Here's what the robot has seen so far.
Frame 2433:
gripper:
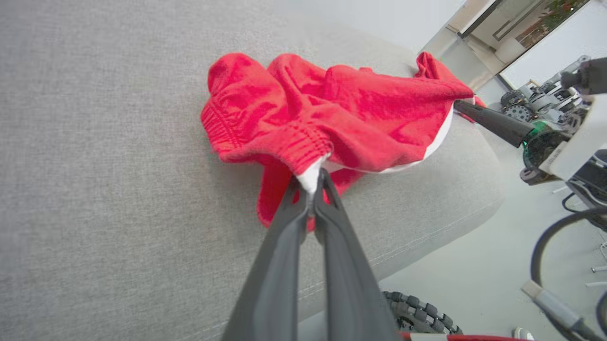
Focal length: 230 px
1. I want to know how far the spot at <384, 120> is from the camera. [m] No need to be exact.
0.26 m.
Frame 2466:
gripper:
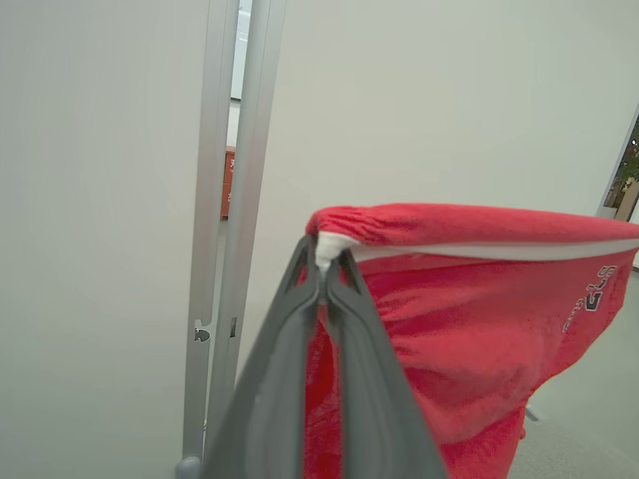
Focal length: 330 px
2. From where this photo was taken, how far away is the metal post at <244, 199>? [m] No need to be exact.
0.40 m.
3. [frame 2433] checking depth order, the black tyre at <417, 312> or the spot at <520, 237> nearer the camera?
The black tyre at <417, 312>.
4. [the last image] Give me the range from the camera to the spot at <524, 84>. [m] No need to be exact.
0.51 m.
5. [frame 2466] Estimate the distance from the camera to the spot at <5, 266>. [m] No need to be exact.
0.32 m.
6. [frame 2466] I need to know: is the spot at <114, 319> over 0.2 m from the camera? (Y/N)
Y.
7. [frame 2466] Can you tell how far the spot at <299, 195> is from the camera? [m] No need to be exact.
0.43 m.
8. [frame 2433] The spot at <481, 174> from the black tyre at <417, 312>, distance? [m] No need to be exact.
0.30 m.
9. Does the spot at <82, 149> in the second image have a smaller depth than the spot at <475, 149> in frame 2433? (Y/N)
Y.
